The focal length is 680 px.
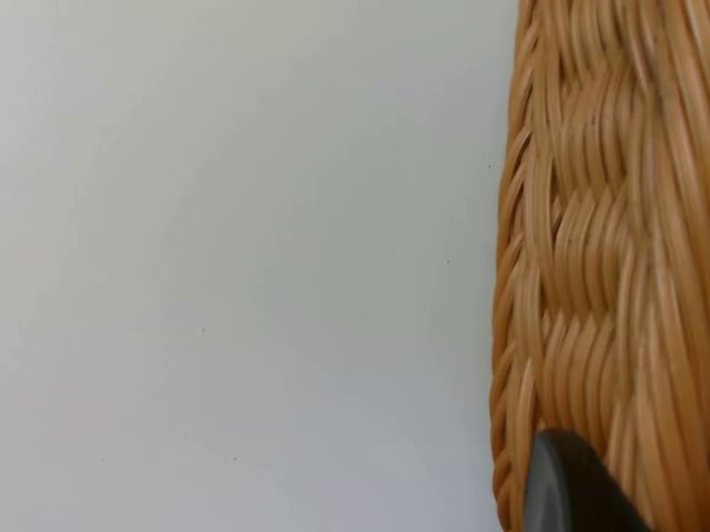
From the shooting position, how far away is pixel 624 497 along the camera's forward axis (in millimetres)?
120

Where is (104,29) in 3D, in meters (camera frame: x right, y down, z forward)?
(-0.095, -0.094, 0.258)

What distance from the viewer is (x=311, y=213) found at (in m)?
0.28

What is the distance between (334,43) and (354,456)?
17.5 cm

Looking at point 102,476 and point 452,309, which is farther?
point 452,309

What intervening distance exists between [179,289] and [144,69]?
0.09 metres

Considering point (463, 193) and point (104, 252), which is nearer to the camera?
point (104, 252)

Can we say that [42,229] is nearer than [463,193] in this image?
Yes

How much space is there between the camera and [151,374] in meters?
0.26

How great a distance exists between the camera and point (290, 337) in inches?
10.95

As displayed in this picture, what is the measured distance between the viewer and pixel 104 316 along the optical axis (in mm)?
254

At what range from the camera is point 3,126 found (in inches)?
9.63

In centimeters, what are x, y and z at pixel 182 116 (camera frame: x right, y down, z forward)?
(-6.9, -6.3, 26.7)

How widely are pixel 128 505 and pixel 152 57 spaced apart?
0.557ft

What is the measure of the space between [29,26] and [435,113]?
165mm

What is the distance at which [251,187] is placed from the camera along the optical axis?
27.5 cm

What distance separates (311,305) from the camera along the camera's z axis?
28.2 cm

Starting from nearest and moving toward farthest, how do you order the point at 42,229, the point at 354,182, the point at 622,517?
1. the point at 622,517
2. the point at 42,229
3. the point at 354,182

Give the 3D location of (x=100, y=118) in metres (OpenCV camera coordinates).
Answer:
(-0.097, -0.060, 0.256)

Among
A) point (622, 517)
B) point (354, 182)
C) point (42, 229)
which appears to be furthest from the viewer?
point (354, 182)

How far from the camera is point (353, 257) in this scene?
0.29 meters

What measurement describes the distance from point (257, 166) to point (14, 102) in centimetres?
8.9

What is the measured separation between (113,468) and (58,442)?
0.02 meters
